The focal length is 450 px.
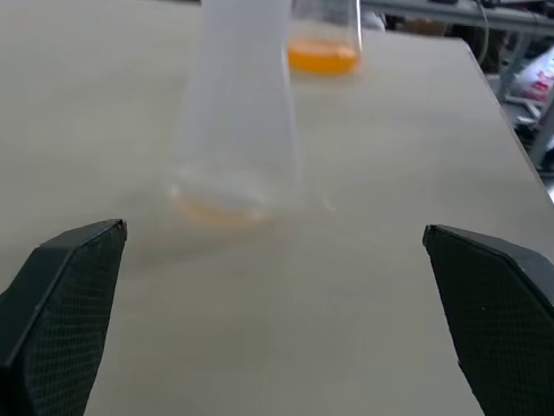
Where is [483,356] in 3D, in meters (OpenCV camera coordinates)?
(0.037, 0.027, 0.082)

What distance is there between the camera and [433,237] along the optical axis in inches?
4.04

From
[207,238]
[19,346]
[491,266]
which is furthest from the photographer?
[207,238]

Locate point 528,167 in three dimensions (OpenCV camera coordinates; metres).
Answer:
(0.218, -0.036, 0.403)

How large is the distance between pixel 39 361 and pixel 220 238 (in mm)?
191

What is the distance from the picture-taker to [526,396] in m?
0.071

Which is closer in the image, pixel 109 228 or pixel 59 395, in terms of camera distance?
pixel 59 395

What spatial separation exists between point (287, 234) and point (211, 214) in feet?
0.154

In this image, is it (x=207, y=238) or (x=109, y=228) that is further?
(x=207, y=238)

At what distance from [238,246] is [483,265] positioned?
0.174 meters

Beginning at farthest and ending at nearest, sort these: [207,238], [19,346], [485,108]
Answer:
1. [485,108]
2. [207,238]
3. [19,346]

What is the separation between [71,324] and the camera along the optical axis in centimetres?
6.8

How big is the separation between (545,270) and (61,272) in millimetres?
77

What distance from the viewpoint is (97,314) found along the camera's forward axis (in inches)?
3.17

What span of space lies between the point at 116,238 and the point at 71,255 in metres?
0.024

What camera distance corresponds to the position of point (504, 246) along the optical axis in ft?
0.267

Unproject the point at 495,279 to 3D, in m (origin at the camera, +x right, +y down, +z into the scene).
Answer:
(0.037, 0.012, 0.079)

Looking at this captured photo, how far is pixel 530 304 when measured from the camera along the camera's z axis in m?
0.071

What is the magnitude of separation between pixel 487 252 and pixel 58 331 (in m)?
0.072

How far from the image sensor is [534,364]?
0.070 m

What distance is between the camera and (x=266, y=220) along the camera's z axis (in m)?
0.271

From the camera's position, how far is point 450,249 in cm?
9.5

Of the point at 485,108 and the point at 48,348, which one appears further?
the point at 485,108
